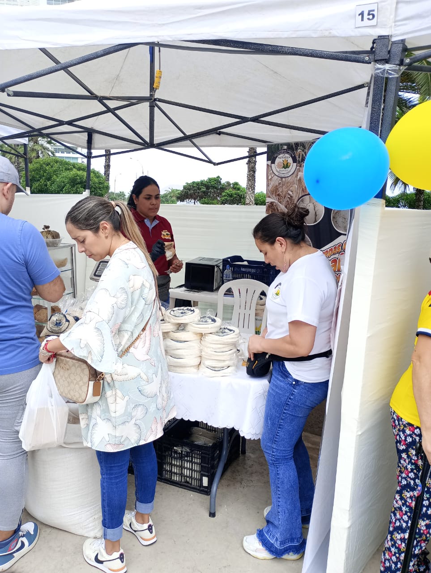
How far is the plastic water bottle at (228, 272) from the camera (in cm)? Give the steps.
Edge pixels: (227, 265), (228, 281)
Physical size ~ 18.7 cm
Size in pixels = sqrt((228 - 227)**2 + (281 - 265)**2) = 16 px
Focal length ~ 440 px
Depth = focal length * physical size / size in pixels = 440 * 18.7 / 16 = 514.2 cm
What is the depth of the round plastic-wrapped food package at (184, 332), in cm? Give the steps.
Edge pixels: (166, 336), (202, 334)
Physical size ~ 21.0 cm
Size in pixels = sqrt((202 - 166)**2 + (336 - 334)**2) = 36 px
Depth = focal length * physical size / size in pixels = 440 * 21.0 / 36 = 256.7 cm
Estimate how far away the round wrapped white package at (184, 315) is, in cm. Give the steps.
Edge pixels: (163, 315), (200, 315)
Physical size ~ 21.6 cm
Size in pixels = 200 - 163 = 37 px
Depth = focal length * physical size / size in pixels = 440 * 21.6 / 37 = 256.9 cm
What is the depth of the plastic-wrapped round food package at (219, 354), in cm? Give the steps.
Edge pixels: (201, 354), (236, 354)
Physical size ~ 20.5 cm
Size in pixels = 236 - 201 = 35 px
Depth = focal length * physical size / size in pixels = 440 * 20.5 / 35 = 257.7 cm
